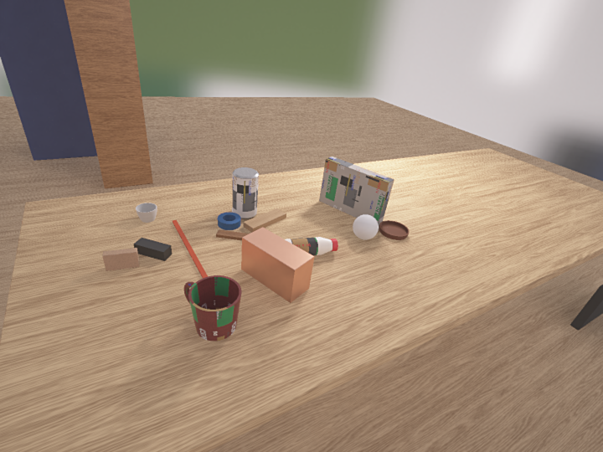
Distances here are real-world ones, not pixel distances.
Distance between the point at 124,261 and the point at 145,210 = 0.211 m
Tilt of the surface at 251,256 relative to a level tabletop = 90 degrees
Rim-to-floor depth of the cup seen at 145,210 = 0.030 m
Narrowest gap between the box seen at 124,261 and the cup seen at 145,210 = 0.150 m
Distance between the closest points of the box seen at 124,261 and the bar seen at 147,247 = 0.023 m
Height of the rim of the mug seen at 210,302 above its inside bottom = 0.075 m
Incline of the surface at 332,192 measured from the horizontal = 90 degrees
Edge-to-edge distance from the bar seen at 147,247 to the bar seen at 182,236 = 0.034 m
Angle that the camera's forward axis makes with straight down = 58 degrees
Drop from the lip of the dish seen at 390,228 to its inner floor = 0.010 m
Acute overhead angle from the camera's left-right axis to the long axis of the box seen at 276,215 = 48 degrees
